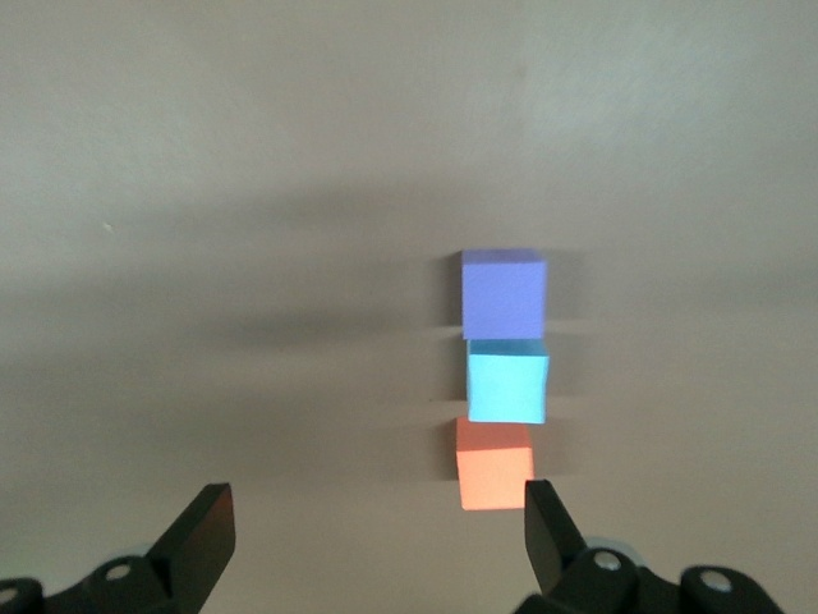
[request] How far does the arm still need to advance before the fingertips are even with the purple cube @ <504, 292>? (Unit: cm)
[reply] 20.3 cm.
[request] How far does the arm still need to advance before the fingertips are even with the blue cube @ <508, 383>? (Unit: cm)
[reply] 22.3 cm.
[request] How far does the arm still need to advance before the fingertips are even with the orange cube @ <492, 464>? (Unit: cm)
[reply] 24.0 cm.
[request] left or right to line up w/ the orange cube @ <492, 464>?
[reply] Right.
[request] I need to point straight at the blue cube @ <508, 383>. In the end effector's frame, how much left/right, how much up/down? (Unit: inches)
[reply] 3.5 in right and 1.0 in down.
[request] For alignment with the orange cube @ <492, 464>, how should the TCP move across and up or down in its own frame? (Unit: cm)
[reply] 8.1 cm right and 9.9 cm down.
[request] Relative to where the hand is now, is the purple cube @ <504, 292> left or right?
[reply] Right.
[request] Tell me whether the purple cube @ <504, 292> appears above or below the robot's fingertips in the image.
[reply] Above.
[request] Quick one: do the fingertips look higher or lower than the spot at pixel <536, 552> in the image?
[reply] Higher.
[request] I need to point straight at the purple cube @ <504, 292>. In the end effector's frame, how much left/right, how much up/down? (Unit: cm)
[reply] 8.0 cm right and 4.9 cm up.
